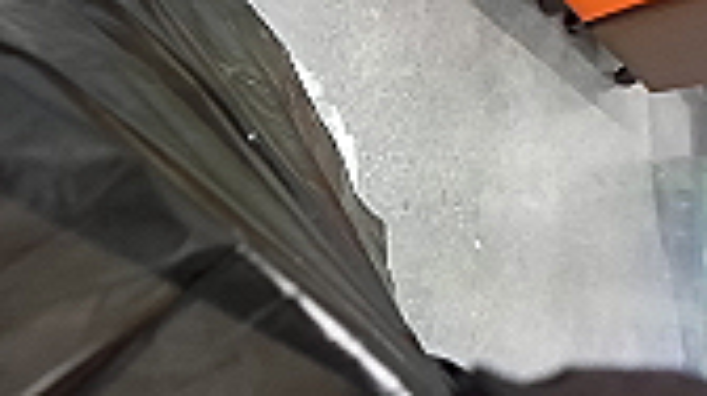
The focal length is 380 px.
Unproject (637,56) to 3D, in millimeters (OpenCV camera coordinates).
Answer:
(947, -471, 1271)

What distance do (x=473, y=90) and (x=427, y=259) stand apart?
0.453 metres

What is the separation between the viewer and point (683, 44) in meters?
1.186

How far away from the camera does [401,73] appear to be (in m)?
0.823

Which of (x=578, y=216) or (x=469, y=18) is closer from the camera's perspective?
(x=469, y=18)

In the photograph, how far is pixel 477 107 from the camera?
0.984m

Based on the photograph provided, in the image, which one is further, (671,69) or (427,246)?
(671,69)

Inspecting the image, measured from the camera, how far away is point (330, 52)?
713mm

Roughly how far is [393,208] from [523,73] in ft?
2.189

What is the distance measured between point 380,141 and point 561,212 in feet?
2.620

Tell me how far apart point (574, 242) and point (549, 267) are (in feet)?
0.633

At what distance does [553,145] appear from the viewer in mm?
1232

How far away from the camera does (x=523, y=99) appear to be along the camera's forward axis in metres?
1.127

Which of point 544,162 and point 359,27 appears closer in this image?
point 359,27

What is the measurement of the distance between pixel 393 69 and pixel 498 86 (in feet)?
1.303

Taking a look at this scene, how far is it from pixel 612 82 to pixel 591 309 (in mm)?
921

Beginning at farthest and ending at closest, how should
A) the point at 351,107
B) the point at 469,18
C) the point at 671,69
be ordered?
1. the point at 671,69
2. the point at 469,18
3. the point at 351,107

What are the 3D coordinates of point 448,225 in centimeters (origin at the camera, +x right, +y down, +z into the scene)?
(22.3, 6.4, 89.9)

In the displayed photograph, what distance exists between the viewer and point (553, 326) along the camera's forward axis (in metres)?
1.192

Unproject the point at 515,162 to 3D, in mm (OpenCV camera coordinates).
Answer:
(461, -102, 1085)

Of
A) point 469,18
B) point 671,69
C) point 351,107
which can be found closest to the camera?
point 351,107

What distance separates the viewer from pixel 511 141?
107.7 cm

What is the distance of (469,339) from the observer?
936 mm
